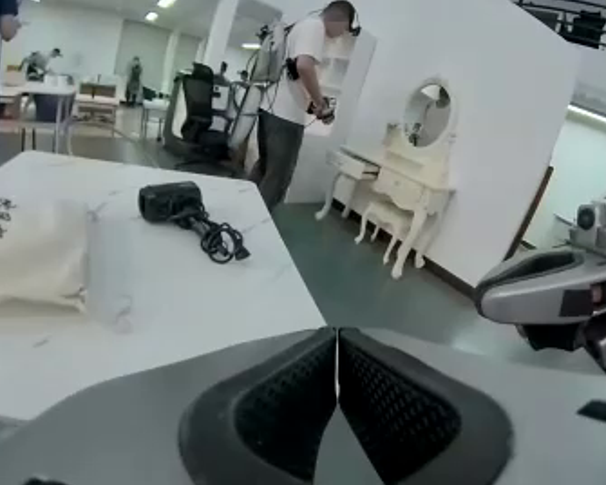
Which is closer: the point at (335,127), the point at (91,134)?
The closer one is the point at (335,127).
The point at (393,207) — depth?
The camera is 7.1 ft from the point at (393,207).
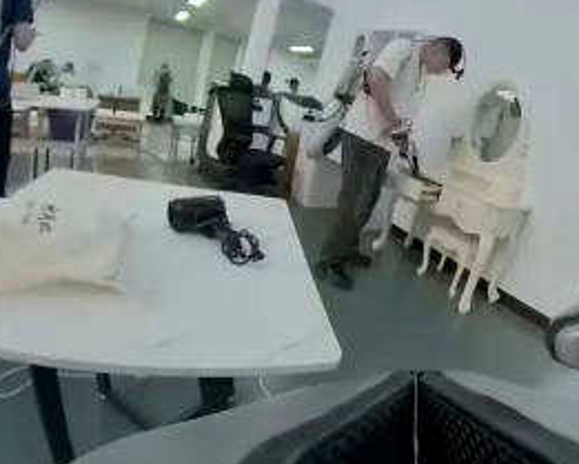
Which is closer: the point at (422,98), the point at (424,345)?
The closer one is the point at (424,345).
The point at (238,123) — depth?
The camera is 10.8 ft from the point at (238,123).
